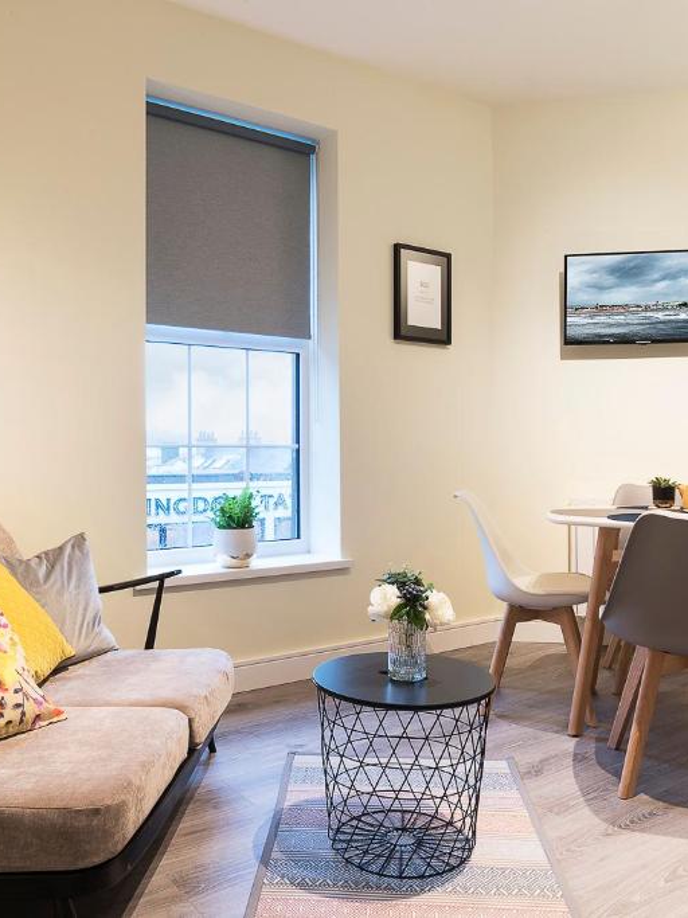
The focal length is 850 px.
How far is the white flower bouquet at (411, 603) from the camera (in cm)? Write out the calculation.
Edges: (368, 596), (455, 614)
Physical span ≈ 23.4 cm
Span in the image = sqrt((455 - 368)^2 + (614 - 596)^2) = 89 px
Distance = focal length * physical span / span in the image = 850 * 23.4 / 89 = 223.5 cm
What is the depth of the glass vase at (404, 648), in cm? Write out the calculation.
Edges: (407, 623), (406, 683)
Physical span ≈ 15.6 cm
Span in the image = sqrt((407 - 406)^2 + (683 - 623)^2) = 60 px
Distance = focal length * physical span / span in the image = 850 * 15.6 / 60 = 221.0 cm
